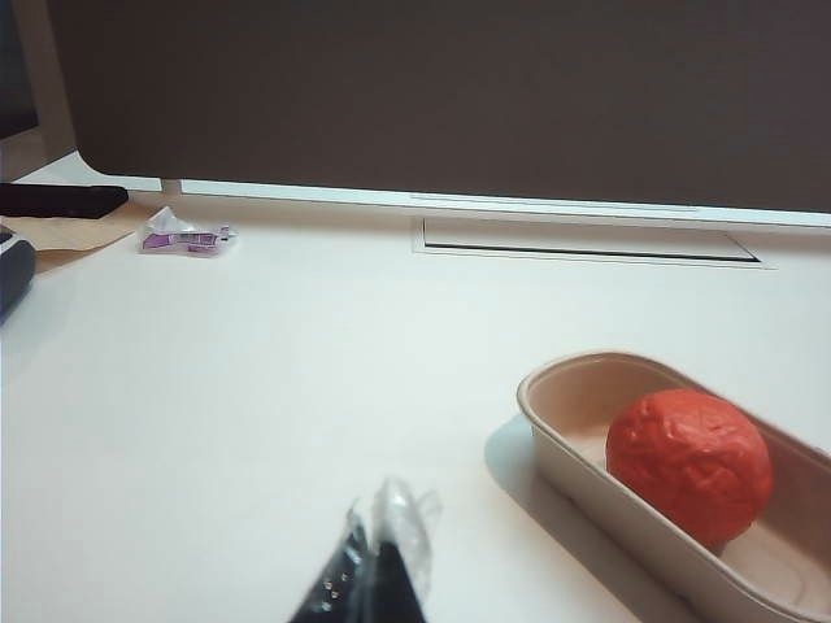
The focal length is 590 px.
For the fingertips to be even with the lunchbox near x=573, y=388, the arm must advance 0.231 m.
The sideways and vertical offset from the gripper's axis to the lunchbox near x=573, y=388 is 0.097 m to the right and 0.137 m down.
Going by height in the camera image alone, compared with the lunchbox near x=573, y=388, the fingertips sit lower.
